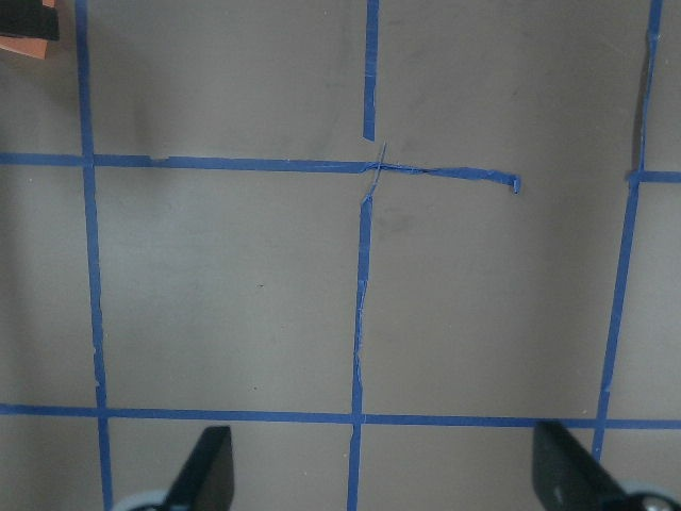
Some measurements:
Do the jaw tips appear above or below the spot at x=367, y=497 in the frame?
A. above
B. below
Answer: A
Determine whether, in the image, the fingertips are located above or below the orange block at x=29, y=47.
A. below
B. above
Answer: A
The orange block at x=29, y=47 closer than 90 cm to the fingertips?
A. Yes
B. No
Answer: A
